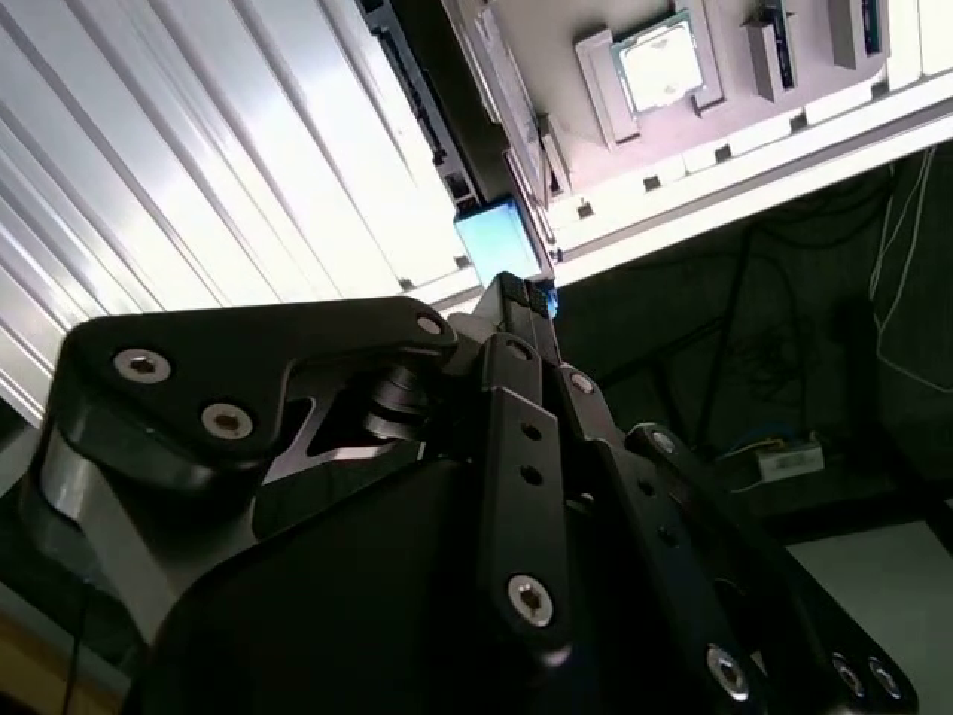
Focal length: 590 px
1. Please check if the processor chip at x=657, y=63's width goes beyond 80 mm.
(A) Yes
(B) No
(B) No
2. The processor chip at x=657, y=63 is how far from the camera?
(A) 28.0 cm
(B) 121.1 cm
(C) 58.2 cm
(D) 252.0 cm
(A) 28.0 cm
